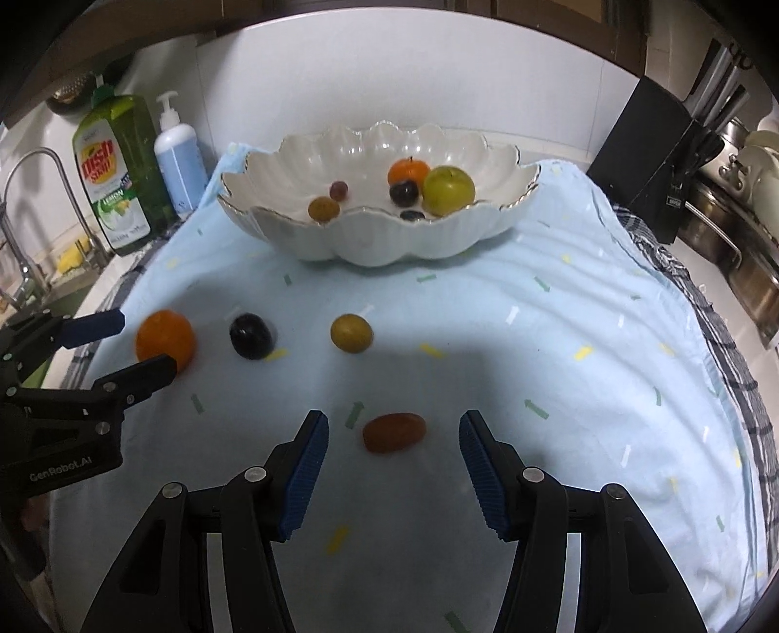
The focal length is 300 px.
In the wrist camera image, which vertical direction is the light blue cloth at (550, 328) from the scalloped white bowl at (266, 198)? Select down or up.
a: up b: down
b: down
The small reddish-brown oblong fruit at (393, 431): which way does the scalloped white bowl at (266, 198) have to move to get there, right or left?
a: right b: left
a: right
Would the light blue cloth at (550, 328) need to be nudged right or left to be horizontally centred in the image?
a: right b: left
b: left
So in this shot, is the green fruit at (447, 187) right or left of the scalloped white bowl at (266, 198)?
a: left b: right
b: right
On the screen, to get to the small reddish-brown oblong fruit at (393, 431), which vertical direction does the light blue cloth at (550, 328) need to take?
a: down b: up
a: down
Seen from the camera, does the scalloped white bowl at (266, 198) have to move closer or farther to get over to the small reddish-brown oblong fruit at (393, 431)?
a: farther b: closer
b: closer
vertically in the picture, does the green fruit at (447, 187) go down or up to reach the small reddish-brown oblong fruit at (393, 431)?
a: up b: down
b: down
compared to the small reddish-brown oblong fruit at (393, 431), is the green fruit at (447, 187) farther from or closer to the camera?
a: closer b: farther
b: farther
